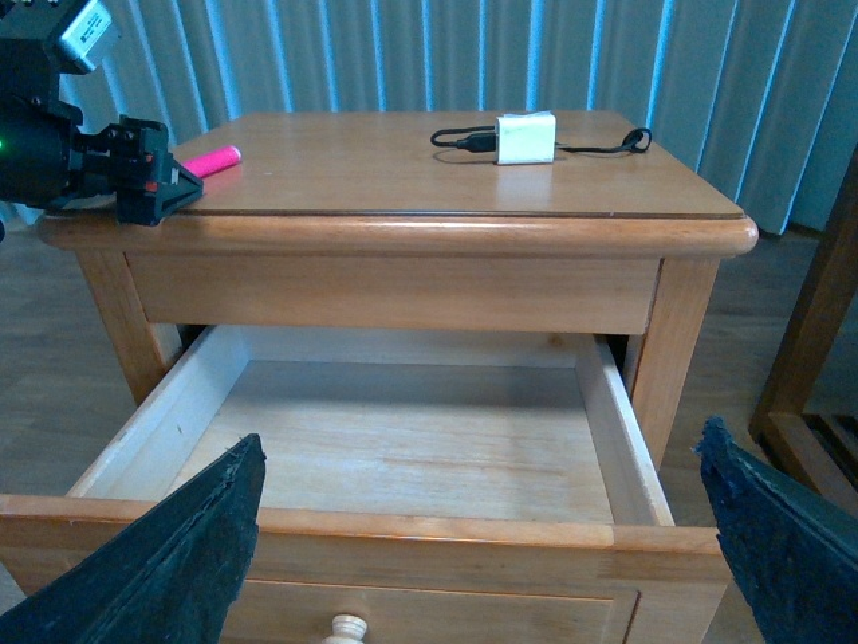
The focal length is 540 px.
Left or right of the claw is the white charger block seen at (526, 134)? Answer: Right.
Looking at the image, how far left or right of the fingertips is the pink marker seen at (219, 160)? Answer: Left by 18.9cm.
fingers to the drawer seen at (465, 476) how far Answer: 33.7cm.
